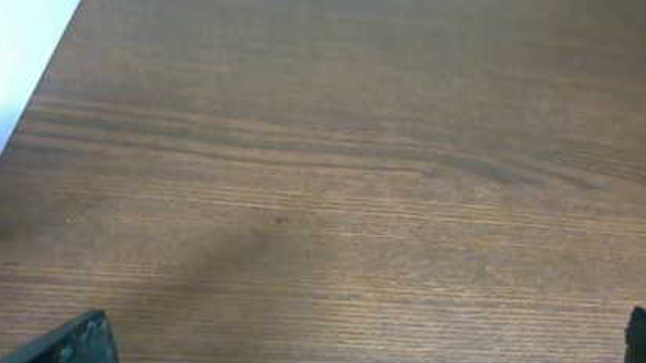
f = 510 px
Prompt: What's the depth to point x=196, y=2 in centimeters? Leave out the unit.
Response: 34.2

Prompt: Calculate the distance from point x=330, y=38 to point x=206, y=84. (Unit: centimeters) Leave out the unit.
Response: 9.1

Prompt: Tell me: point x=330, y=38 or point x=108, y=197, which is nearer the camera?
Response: point x=108, y=197

